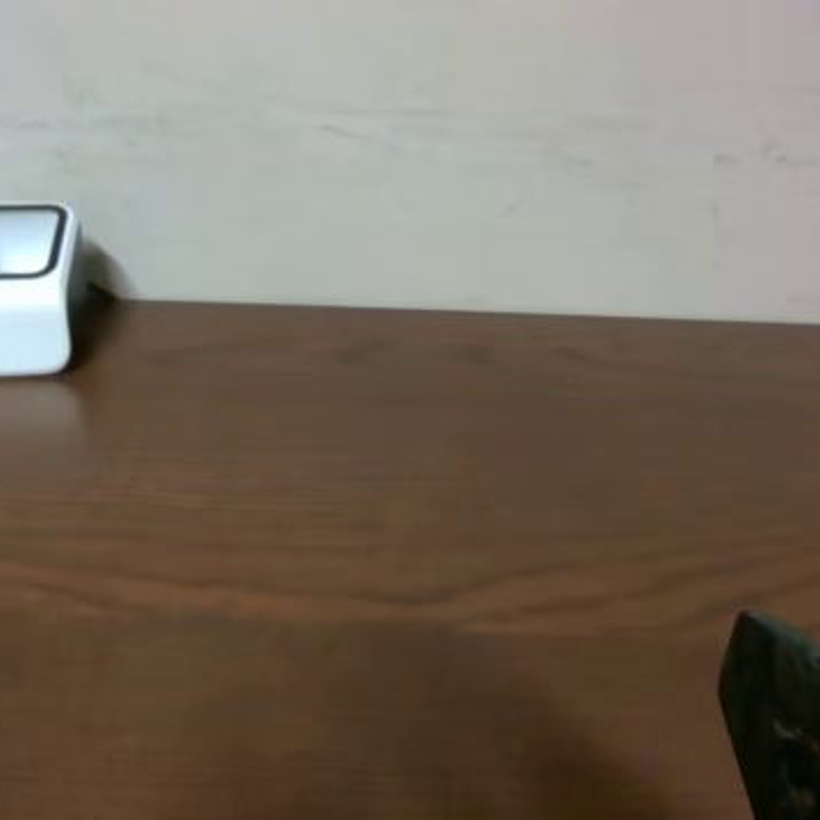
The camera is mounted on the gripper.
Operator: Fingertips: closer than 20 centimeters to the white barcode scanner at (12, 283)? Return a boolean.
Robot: False
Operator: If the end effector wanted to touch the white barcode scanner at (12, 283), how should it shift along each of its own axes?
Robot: 21.5 centimeters left, 5.3 centimeters down, 39.1 centimeters forward
